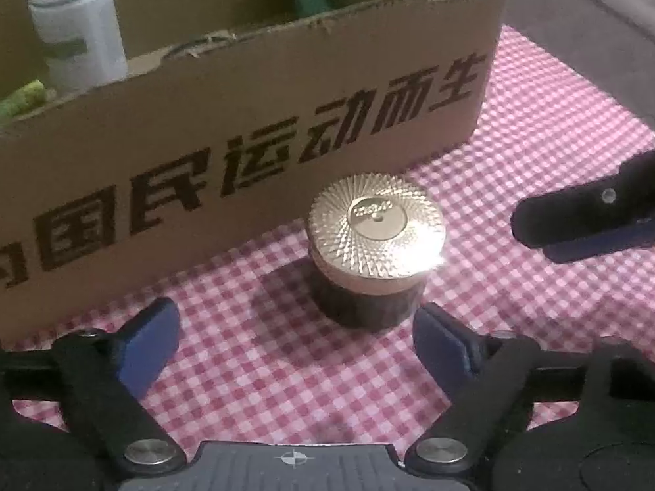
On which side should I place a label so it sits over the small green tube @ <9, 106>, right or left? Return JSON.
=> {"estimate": "left"}
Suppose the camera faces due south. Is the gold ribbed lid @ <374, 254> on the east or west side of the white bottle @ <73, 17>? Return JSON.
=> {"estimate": "west"}
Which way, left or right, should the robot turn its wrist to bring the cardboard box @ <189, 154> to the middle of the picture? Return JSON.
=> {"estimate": "left"}
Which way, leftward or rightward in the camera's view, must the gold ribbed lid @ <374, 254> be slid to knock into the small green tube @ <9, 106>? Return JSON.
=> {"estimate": "leftward"}
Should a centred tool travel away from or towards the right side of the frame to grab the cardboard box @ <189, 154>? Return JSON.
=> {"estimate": "away from"}
